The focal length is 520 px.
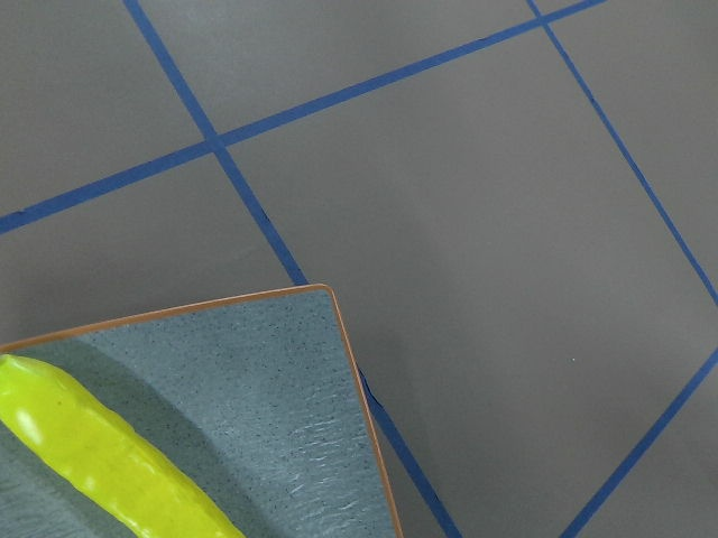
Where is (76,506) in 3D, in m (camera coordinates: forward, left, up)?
(0.258, 0.140, -0.117)

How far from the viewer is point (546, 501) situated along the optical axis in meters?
0.42

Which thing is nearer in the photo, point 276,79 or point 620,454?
point 276,79

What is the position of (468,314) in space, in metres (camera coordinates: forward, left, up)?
(0.433, -0.091, -0.036)

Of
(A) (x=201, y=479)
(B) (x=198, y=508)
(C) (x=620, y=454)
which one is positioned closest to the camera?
(B) (x=198, y=508)

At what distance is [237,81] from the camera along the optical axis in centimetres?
40.5

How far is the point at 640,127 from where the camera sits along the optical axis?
58.8cm

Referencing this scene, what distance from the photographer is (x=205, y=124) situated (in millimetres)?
385

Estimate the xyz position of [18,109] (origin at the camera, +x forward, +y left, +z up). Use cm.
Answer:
(33.8, 22.2, 10.6)

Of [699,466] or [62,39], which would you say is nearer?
[62,39]

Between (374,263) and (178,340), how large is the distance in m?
0.17

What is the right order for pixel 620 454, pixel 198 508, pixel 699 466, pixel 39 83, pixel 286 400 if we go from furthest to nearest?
pixel 699 466 → pixel 620 454 → pixel 39 83 → pixel 286 400 → pixel 198 508

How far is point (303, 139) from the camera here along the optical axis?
414mm

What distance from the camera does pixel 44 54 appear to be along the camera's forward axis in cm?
35.3

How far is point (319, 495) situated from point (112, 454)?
119 mm

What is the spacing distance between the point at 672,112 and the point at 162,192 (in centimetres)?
58.9

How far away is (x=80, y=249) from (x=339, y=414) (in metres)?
0.19

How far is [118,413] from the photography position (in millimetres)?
280

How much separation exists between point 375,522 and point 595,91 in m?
0.51

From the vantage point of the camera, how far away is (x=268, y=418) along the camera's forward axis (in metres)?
0.31

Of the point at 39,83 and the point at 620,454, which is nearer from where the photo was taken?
the point at 39,83

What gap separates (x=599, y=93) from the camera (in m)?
0.57

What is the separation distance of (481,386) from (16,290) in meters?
0.33
